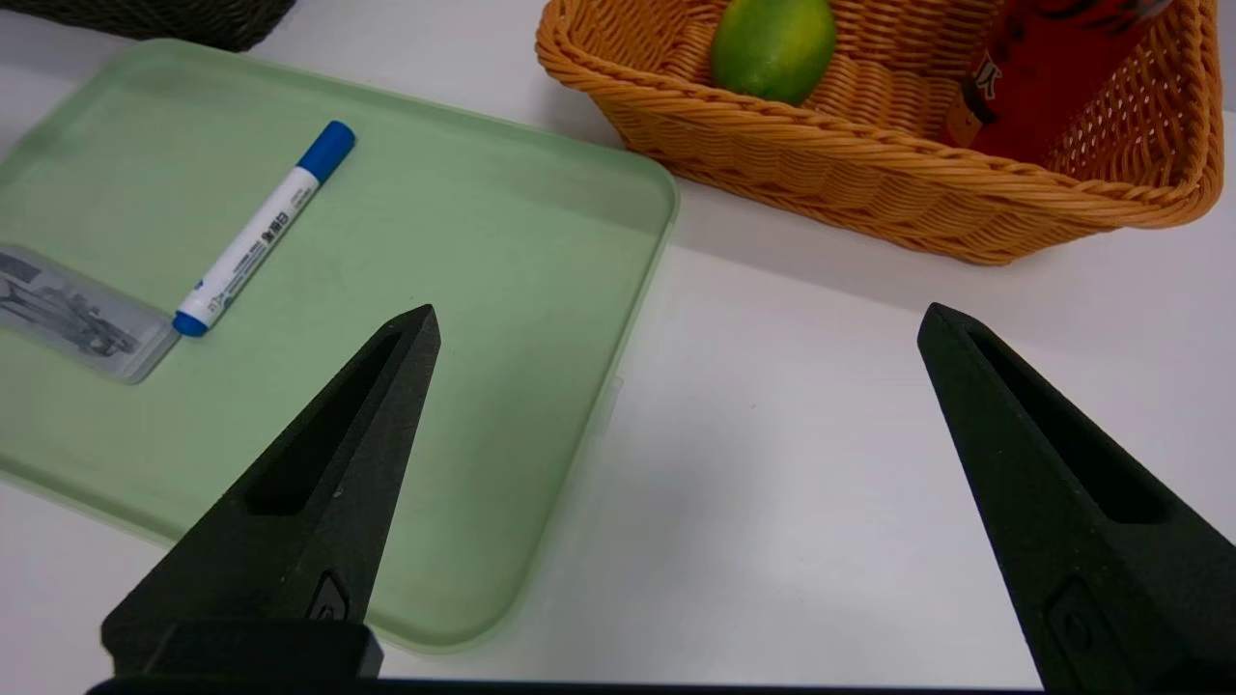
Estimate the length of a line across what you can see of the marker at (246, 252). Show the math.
Physical size ≈ 14.4 cm
Edge pixels: (180, 333), (349, 129)
Size in pixels = sqrt((349 - 180)^2 + (333 - 129)^2) = 265 px
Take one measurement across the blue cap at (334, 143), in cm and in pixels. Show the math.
Physical size ≈ 3.5 cm
Edge pixels: (311, 173), (347, 127)
Size in pixels = sqrt((347 - 311)^2 + (173 - 127)^2) = 58 px
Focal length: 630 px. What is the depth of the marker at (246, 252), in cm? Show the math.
Depth = focal length * physical size / size in pixels = 630 * 14.4 / 265 = 34.2 cm
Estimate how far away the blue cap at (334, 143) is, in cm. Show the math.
Depth = focal length * physical size / size in pixels = 630 * 3.5 / 58 = 38.0 cm
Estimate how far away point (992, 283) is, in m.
0.326
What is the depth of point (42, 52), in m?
0.415
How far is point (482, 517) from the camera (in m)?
0.273
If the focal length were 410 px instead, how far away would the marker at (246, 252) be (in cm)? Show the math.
Depth = focal length * physical size / size in pixels = 410 * 14.4 / 265 = 22.3 cm
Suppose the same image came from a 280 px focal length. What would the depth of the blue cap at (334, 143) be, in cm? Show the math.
Depth = focal length * physical size / size in pixels = 280 * 3.5 / 58 = 16.9 cm
